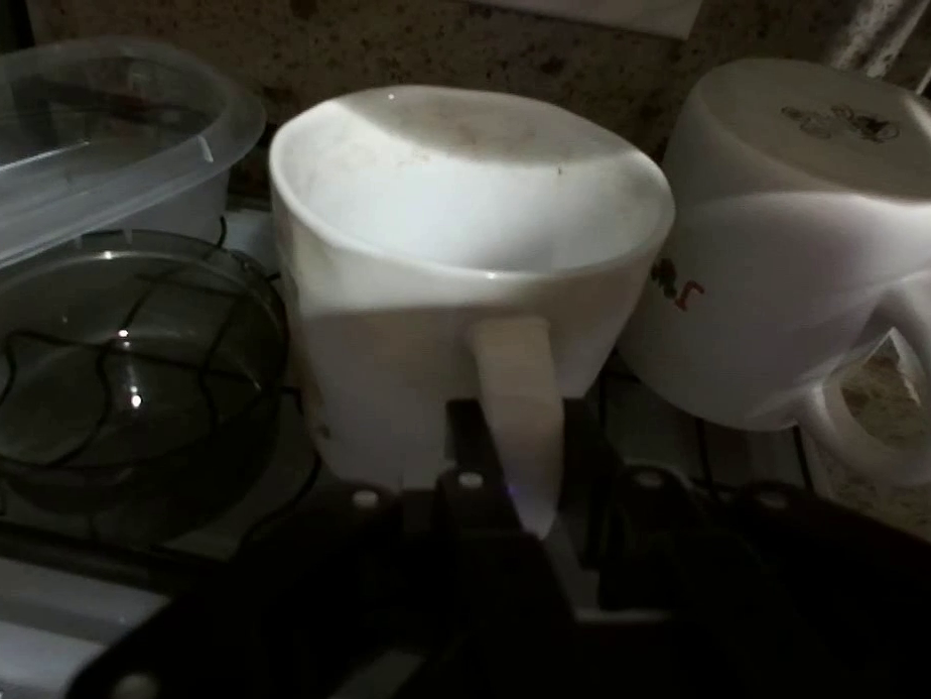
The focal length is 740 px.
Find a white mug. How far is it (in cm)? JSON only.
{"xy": [837, 183], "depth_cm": 21.0}
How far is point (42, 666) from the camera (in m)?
0.200
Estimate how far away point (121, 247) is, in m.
0.259
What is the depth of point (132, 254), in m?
0.263
